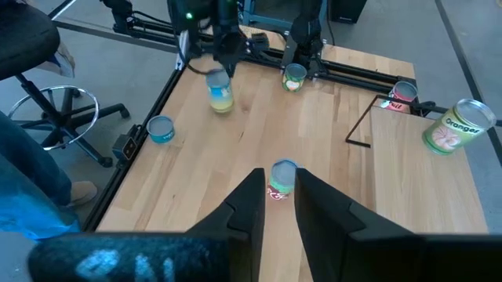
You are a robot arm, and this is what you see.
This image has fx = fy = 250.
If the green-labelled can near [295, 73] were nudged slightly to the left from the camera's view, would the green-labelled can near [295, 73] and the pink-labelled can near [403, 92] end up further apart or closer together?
further apart

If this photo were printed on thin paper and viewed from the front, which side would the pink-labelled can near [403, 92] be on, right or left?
right

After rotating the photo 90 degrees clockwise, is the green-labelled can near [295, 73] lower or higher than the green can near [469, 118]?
higher

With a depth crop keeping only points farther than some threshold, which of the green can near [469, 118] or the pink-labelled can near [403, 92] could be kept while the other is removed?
the pink-labelled can

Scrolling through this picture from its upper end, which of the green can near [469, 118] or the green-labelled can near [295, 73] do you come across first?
the green-labelled can

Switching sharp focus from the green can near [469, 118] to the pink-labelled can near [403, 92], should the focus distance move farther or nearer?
farther

